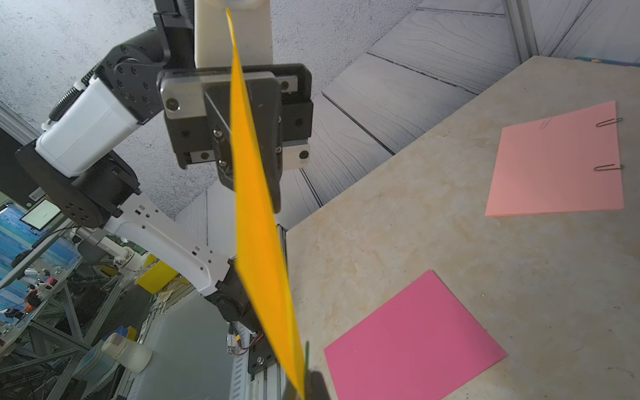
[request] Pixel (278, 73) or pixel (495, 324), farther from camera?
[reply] Pixel (495, 324)
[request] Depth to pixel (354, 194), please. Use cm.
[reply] 70.1 cm
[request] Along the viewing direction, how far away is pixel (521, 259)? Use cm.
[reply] 38.1 cm
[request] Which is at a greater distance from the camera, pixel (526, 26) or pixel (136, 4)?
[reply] Pixel (526, 26)
